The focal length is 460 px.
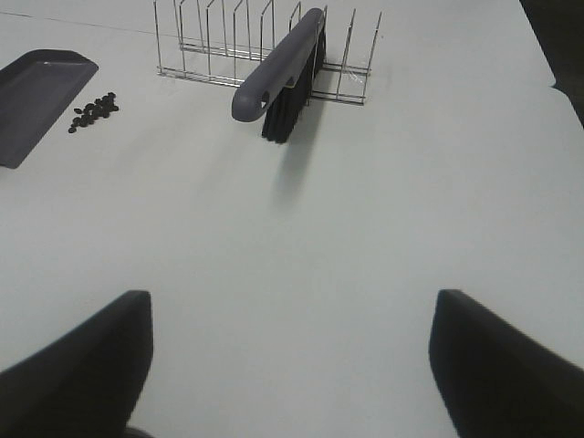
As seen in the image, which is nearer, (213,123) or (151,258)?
(151,258)

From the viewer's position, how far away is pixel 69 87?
617 mm

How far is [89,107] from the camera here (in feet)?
1.942

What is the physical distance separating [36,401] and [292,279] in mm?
364

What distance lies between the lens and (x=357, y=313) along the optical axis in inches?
16.09

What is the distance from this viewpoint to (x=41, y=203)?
1.561 feet

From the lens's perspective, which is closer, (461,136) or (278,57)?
(278,57)

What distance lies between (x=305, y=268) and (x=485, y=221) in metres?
0.207

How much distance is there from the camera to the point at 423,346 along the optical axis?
0.391 m

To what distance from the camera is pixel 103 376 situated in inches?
3.61

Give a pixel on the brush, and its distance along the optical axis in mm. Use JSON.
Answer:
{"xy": [278, 72], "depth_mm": 445}

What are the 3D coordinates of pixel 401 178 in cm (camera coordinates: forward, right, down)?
(53.4, 12.8, -2.9)

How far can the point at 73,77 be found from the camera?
0.634 metres

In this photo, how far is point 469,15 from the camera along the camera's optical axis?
83.3 cm

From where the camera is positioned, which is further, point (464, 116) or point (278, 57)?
point (464, 116)

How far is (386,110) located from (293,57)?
187 millimetres

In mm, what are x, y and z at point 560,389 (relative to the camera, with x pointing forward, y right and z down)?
(74, 43, 30)

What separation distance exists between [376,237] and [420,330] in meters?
0.105
